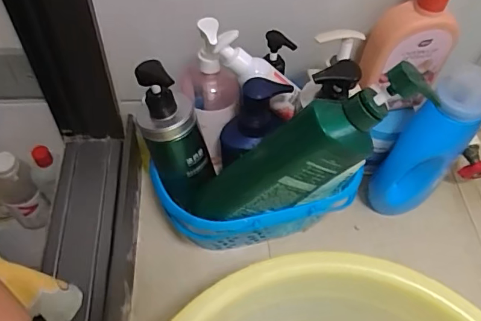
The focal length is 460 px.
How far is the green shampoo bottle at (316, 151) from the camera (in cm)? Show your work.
Opposite edges: (211, 221), (406, 61)
Physical span ≈ 25.6 cm
Span in the image = √((406 − 211)² + (221 − 61)²) = 252 px
Distance from the camera = focal length × physical span ÷ span in the image = 460 × 25.6 ÷ 252 = 46.7 cm
